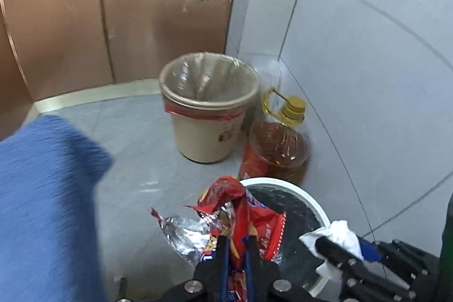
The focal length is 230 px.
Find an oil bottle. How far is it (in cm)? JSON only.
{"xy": [278, 146], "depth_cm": 52.0}
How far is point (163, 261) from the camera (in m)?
0.566
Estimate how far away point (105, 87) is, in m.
0.781
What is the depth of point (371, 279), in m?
0.136
